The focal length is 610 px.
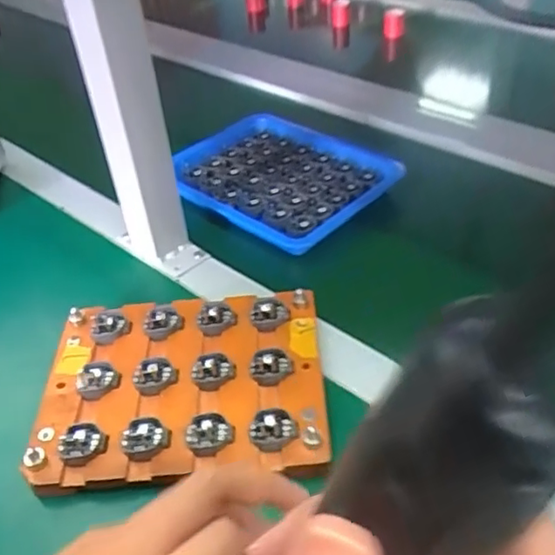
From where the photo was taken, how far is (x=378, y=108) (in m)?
0.880

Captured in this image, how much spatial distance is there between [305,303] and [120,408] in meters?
0.151

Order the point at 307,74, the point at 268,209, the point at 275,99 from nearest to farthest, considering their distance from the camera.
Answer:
the point at 268,209 < the point at 275,99 < the point at 307,74

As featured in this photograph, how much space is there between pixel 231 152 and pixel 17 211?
232mm

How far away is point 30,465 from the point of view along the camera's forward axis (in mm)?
374

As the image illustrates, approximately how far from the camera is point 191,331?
1.481ft

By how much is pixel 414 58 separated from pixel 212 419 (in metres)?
0.910

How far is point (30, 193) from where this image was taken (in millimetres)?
668

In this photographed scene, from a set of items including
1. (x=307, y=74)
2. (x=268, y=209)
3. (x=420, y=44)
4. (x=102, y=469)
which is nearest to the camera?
(x=102, y=469)

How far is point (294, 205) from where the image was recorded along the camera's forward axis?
0.600 m

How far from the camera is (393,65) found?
1.199 meters

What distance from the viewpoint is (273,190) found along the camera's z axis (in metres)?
0.614

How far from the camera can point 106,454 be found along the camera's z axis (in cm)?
37.8

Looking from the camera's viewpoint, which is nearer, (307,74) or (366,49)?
(307,74)

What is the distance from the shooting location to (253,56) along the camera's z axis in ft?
3.317

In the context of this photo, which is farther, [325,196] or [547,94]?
[547,94]

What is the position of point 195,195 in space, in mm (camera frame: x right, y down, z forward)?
(-82, -82, 603)

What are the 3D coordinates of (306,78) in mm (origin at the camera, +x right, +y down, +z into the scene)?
(46, -314, 957)

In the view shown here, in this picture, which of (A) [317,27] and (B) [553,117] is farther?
(A) [317,27]

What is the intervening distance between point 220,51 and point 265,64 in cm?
9.2

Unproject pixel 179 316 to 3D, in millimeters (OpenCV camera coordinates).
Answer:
(-74, 29, 461)

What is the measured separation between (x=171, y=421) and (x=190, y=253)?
7.04 inches

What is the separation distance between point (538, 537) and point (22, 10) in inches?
58.04
